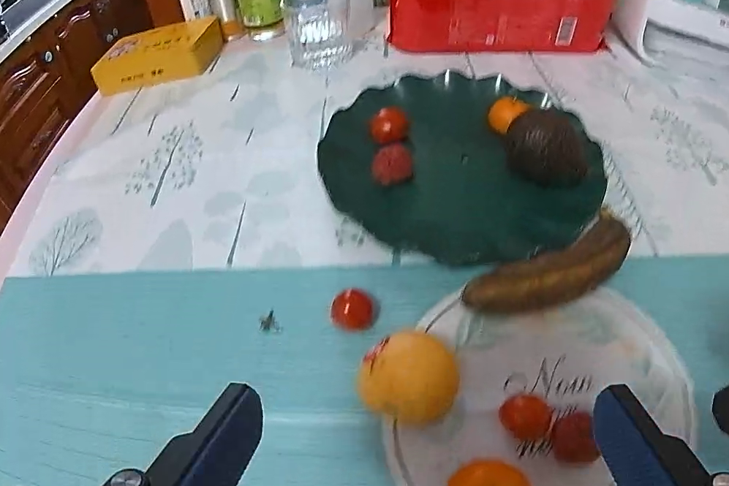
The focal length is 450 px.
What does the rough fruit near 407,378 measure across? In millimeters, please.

52 millimeters.

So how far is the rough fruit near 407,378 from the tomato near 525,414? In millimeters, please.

70 millimeters.

